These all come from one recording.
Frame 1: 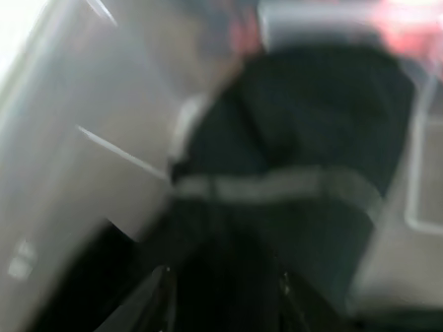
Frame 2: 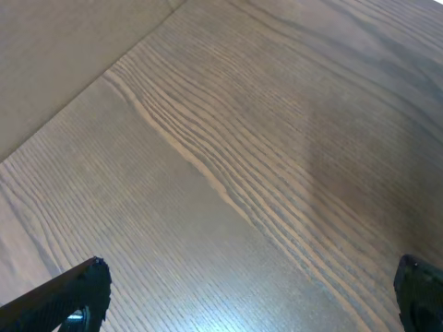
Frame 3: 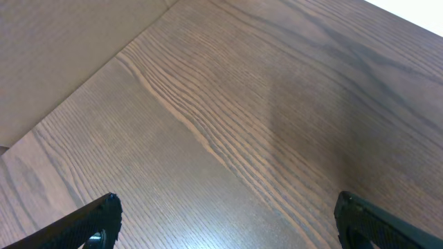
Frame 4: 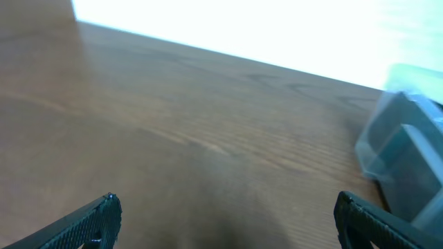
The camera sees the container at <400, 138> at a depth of 25.1 cm.
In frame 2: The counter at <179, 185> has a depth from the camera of 34.2 cm.
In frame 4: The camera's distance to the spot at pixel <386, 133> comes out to 28.1 cm.
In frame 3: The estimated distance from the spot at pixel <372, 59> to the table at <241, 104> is 20.3 cm.
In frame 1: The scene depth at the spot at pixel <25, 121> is 33.2 cm.
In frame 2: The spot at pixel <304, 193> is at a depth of 30.5 cm.
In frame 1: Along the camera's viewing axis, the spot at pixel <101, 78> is 32.8 cm out.
